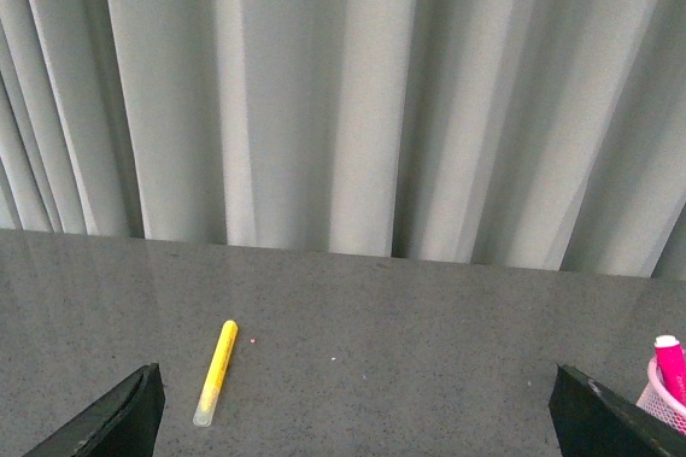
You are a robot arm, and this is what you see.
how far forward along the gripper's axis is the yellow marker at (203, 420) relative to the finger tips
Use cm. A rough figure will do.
22 centimeters
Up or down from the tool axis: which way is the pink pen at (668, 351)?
Down
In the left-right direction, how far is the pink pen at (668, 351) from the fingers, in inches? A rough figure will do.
Right 10 inches
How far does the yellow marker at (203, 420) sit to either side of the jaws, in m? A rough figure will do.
Left 0.10 meters
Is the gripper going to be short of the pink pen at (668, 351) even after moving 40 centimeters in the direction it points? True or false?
False
